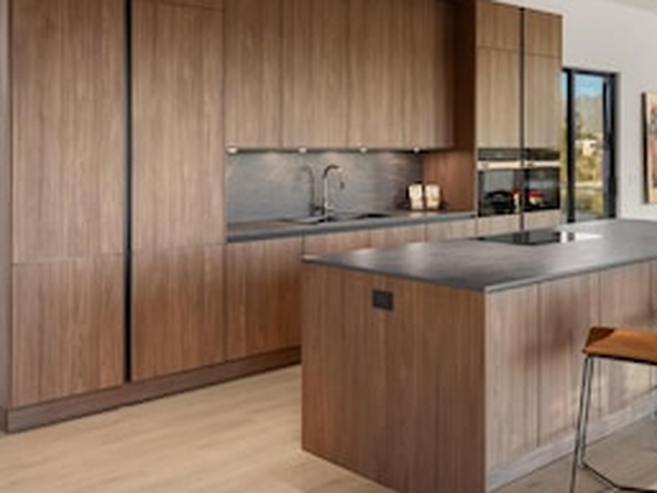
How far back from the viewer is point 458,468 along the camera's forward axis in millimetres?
3316

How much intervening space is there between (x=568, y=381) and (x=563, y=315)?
33 centimetres

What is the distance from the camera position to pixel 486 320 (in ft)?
10.3

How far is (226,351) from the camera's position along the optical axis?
522 centimetres

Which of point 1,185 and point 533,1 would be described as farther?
point 533,1

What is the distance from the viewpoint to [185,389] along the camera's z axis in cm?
514

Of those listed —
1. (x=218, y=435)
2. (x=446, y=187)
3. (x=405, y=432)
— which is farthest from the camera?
(x=446, y=187)

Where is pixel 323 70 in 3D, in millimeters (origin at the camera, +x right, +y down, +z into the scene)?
(-23, -1293, 5730)

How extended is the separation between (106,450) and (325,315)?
131 centimetres

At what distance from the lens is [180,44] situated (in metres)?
4.80

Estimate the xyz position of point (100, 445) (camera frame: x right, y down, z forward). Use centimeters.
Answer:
(-109, 95, 432)

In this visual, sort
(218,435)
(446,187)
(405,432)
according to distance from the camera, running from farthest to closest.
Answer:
(446,187) → (218,435) → (405,432)

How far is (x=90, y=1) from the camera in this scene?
175 inches

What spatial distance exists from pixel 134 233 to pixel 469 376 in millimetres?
2334

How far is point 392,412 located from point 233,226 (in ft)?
8.13

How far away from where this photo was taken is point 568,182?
8.41 metres

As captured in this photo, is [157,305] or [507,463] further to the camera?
[157,305]

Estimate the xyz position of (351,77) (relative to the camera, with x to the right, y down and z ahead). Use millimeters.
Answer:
(186, -1275, 5896)

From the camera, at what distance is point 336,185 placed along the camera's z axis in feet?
20.9

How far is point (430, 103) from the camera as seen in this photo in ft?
21.2

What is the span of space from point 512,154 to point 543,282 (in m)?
3.72

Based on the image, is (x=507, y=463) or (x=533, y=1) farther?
(x=533, y=1)

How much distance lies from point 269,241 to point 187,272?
2.02 feet
